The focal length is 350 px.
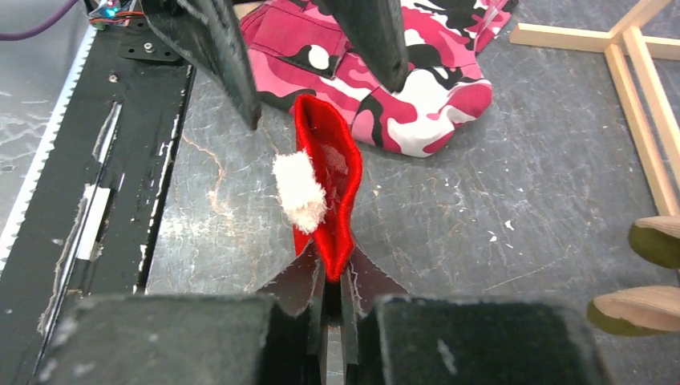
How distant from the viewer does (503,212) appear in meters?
0.366

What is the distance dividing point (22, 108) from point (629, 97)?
693 mm

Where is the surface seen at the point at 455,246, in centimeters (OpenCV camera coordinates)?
(11.8, 5.3, 34.7)

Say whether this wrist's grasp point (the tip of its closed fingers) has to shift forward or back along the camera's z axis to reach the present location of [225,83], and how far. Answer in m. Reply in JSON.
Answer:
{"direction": "back", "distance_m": 0.026}

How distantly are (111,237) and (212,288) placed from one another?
4.24 inches

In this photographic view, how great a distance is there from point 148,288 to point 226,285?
0.068 m

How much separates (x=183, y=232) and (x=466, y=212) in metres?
0.284

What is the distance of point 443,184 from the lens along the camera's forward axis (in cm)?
37.3

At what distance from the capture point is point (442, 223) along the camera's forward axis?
35.5 cm

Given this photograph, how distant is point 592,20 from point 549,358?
2.097 ft

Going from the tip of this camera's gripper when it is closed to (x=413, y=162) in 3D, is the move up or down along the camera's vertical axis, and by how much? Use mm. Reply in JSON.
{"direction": "up", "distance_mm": 51}

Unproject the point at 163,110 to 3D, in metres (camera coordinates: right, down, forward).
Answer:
(-0.190, -0.091, 0.375)

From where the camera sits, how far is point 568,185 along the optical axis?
386 millimetres

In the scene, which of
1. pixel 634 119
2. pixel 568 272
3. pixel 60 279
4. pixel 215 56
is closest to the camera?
pixel 215 56

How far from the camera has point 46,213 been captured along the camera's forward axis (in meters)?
0.320

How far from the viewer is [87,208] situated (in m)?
0.327

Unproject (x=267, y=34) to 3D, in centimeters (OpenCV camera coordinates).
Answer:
(-7.9, -17.6, 38.3)

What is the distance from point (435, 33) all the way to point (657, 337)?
383mm

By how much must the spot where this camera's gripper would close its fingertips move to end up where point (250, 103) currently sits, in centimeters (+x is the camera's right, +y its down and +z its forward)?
(-2.7, -4.7, -3.5)

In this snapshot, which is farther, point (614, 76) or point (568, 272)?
point (614, 76)

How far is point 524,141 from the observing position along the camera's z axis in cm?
40.4

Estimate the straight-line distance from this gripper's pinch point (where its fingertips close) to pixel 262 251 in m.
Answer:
0.196

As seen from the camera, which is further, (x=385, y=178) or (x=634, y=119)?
(x=634, y=119)

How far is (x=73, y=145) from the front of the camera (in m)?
0.348

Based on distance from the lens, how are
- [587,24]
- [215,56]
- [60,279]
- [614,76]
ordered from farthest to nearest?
[587,24] > [614,76] > [60,279] > [215,56]

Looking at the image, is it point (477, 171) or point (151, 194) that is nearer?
point (151, 194)

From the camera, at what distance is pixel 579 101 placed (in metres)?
0.435
